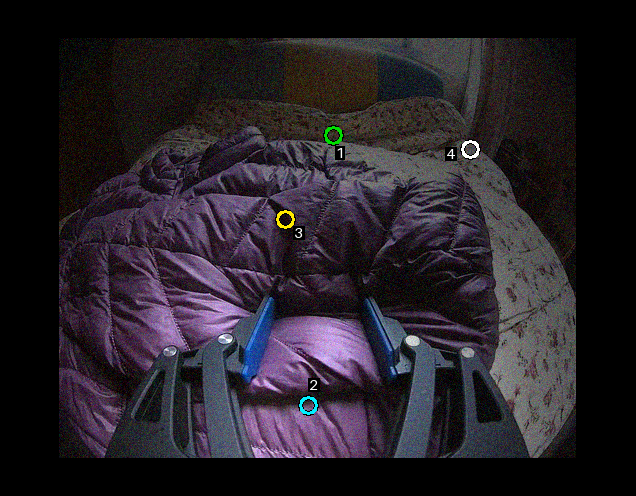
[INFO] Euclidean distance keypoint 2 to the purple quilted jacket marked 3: 10 centimeters
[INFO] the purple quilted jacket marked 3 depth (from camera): 12 centimeters
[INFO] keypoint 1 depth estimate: 62 centimeters
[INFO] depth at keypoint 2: 7 centimeters
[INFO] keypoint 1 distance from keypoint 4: 56 centimeters
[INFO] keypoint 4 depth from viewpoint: 53 centimeters
